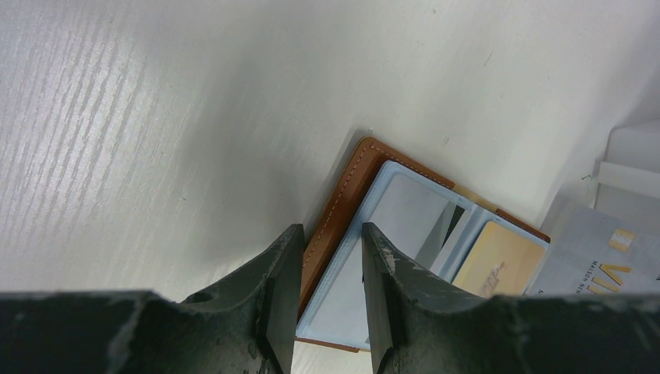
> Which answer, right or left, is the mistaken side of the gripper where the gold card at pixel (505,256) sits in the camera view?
Left
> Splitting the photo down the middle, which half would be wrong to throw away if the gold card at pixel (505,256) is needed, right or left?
Right
